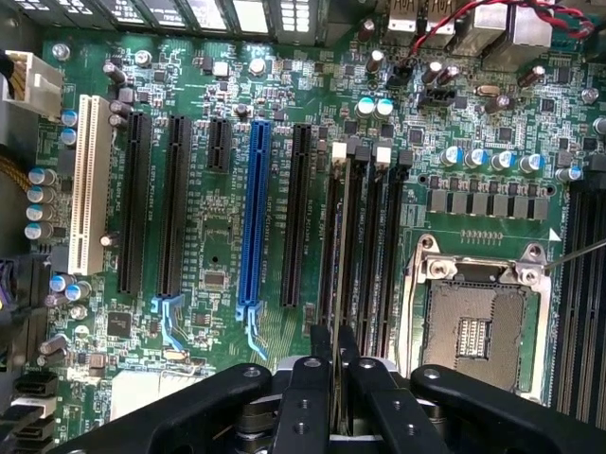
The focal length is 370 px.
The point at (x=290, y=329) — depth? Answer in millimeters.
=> ~192 millimeters
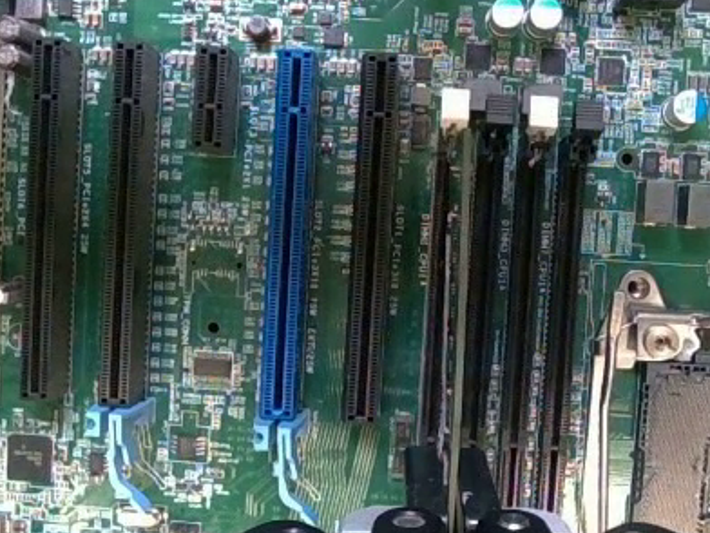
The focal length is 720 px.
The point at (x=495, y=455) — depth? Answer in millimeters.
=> ~179 millimeters
